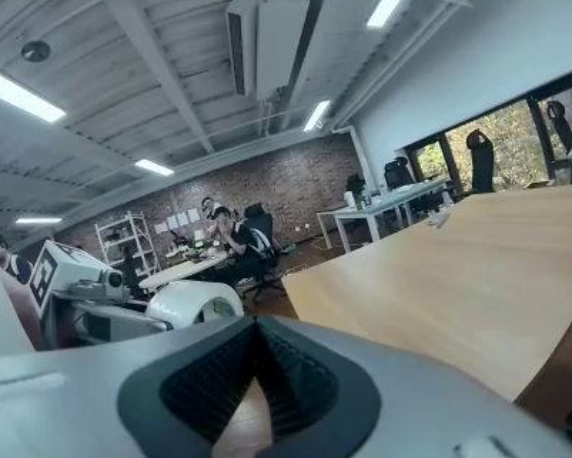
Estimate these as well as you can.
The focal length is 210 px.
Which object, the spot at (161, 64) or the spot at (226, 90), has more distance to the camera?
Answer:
the spot at (226, 90)
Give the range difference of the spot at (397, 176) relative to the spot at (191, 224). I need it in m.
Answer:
-1.34 meters
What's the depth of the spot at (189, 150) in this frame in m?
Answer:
4.00 meters
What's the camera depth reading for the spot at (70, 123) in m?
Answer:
1.76 meters
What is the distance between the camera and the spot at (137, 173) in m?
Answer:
3.70 meters
